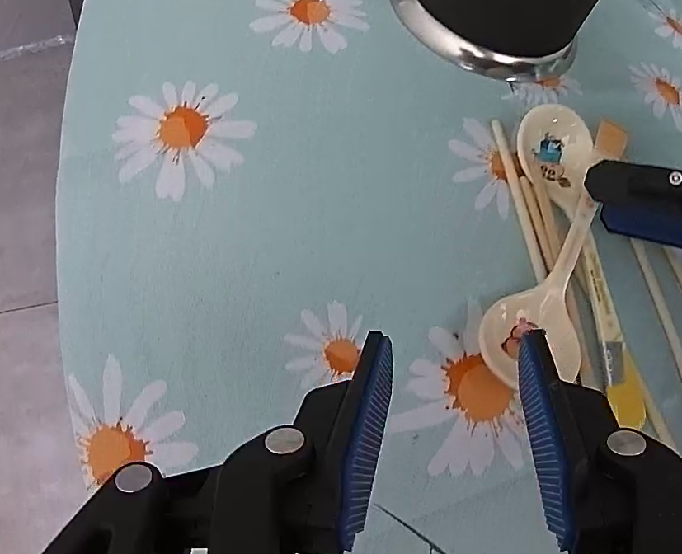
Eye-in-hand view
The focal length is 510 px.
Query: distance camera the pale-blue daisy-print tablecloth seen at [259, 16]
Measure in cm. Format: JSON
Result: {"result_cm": 23.7}
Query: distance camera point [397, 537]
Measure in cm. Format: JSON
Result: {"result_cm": 15.9}
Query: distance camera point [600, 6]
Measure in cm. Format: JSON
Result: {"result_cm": 29.2}
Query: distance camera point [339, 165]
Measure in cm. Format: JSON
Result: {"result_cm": 21.0}
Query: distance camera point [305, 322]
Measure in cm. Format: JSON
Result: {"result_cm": 18.4}
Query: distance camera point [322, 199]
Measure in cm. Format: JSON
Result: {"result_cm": 20.3}
